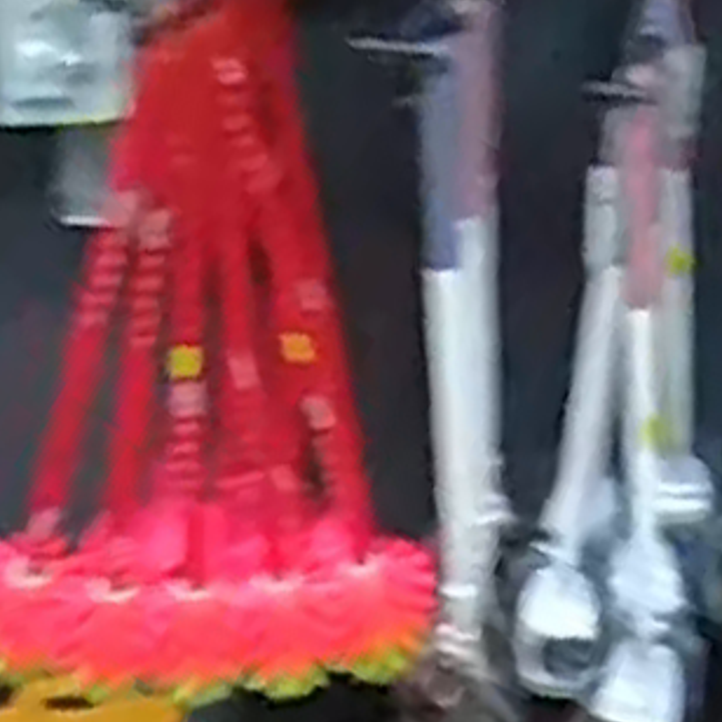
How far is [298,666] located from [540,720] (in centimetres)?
18.2

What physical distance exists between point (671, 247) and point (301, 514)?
0.343 m

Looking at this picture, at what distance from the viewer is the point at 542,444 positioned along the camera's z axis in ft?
4.453

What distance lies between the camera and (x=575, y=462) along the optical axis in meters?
1.251

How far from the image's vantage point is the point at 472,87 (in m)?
1.137

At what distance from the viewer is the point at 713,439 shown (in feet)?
4.218

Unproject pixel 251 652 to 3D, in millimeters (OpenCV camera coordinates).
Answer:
(-77, 209, 1233)

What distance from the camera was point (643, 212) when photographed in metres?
1.116

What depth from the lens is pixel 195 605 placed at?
4.037ft

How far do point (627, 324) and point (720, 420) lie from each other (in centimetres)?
22.2

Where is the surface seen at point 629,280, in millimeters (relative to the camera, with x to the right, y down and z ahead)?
(174, -52, 1083)

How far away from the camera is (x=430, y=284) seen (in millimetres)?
1226

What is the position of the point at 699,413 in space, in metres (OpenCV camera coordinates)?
(0.256, 0.040, 1.265)

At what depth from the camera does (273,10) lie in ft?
4.016

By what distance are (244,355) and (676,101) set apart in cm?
35.1

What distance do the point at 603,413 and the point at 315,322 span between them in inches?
8.58

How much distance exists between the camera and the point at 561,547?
4.262ft
